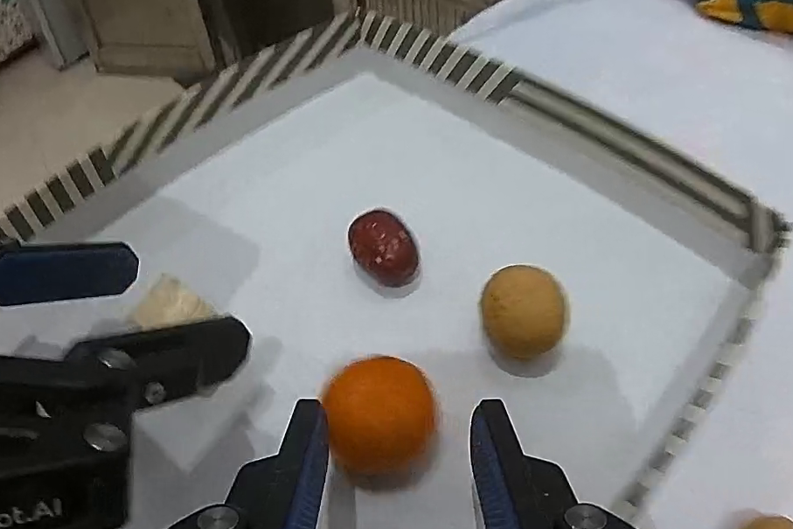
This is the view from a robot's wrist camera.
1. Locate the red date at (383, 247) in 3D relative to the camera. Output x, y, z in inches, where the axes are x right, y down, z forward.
(-0.1, -0.5, 6.9)
